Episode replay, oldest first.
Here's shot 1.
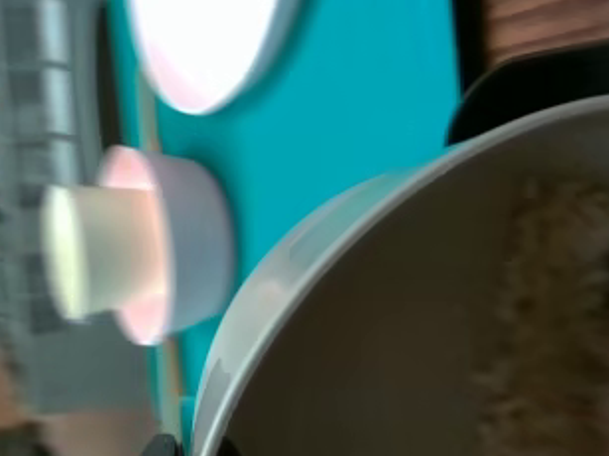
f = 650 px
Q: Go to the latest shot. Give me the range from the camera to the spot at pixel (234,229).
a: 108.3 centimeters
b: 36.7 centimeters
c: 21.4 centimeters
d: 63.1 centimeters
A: b
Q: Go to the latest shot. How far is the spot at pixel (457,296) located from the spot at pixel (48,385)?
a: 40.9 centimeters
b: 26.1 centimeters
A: a
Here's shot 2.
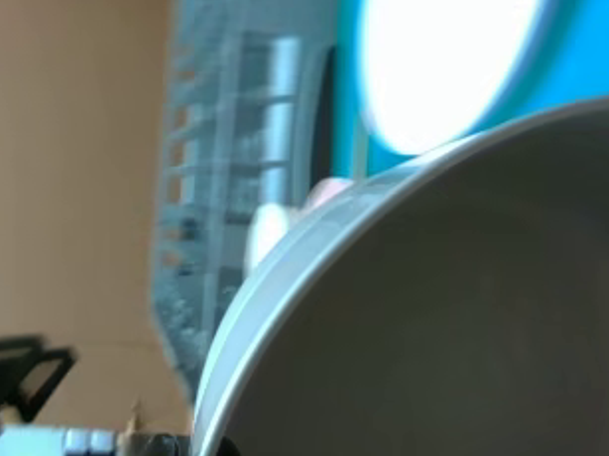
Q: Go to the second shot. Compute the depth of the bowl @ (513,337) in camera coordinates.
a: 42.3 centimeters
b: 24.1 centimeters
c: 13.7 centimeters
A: c
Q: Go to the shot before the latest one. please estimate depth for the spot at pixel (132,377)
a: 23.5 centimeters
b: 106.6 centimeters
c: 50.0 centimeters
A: c
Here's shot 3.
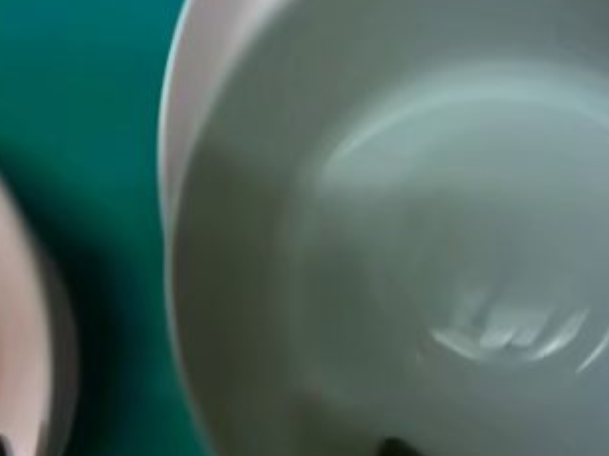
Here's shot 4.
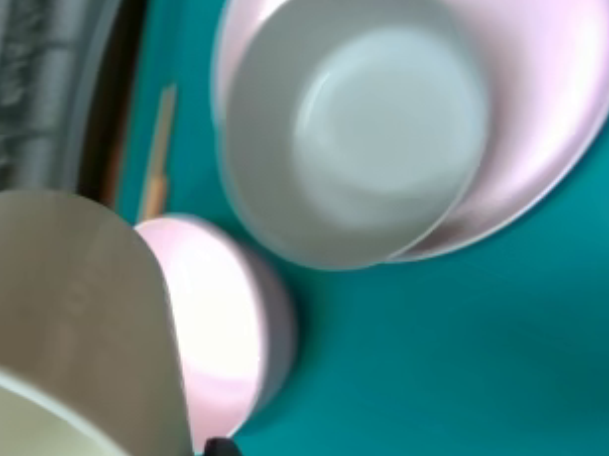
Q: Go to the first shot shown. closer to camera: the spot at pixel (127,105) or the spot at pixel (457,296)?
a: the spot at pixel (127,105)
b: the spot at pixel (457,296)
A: b
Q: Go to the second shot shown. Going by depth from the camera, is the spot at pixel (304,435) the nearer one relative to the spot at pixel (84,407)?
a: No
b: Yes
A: b
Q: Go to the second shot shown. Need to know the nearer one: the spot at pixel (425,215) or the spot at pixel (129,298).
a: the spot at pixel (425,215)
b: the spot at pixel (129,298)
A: a
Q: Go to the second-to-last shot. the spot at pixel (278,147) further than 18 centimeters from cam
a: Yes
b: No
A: b
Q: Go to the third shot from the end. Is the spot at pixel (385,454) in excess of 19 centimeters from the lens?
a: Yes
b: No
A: b
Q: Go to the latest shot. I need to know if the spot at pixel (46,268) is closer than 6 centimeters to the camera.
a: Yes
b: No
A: b
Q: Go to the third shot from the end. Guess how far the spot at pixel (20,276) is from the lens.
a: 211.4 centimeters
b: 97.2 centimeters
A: b
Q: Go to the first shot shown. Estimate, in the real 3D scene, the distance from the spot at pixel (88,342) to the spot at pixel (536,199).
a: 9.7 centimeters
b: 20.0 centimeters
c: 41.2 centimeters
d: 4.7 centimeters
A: c
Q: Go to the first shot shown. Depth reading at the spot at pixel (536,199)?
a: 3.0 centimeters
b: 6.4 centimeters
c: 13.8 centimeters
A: c
